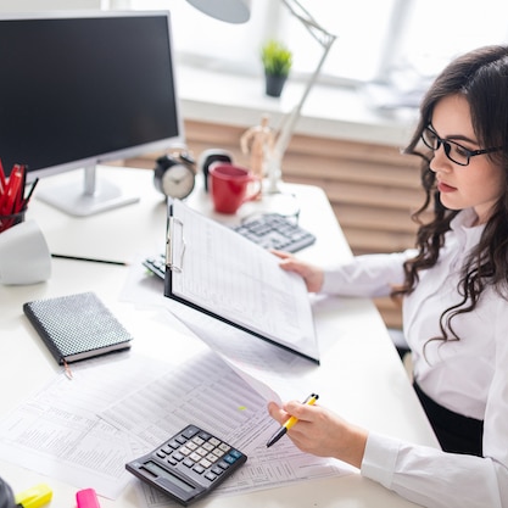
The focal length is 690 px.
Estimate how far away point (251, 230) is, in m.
1.577
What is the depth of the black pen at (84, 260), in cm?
136.2
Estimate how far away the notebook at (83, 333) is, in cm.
113.9
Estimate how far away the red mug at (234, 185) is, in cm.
164.7
